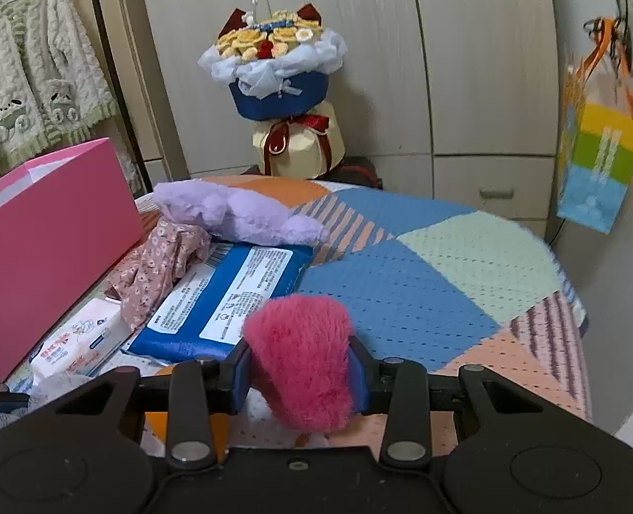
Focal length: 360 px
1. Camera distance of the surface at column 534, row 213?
Roughly 89.3 cm
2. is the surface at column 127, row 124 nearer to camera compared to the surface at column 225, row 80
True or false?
False
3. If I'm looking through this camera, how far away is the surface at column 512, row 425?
Roughly 5.8 cm
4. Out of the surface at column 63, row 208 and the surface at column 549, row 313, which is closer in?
The surface at column 549, row 313
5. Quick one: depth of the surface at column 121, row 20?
Roughly 88.4 cm
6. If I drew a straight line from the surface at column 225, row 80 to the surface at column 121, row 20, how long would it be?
Roughly 71.0 cm
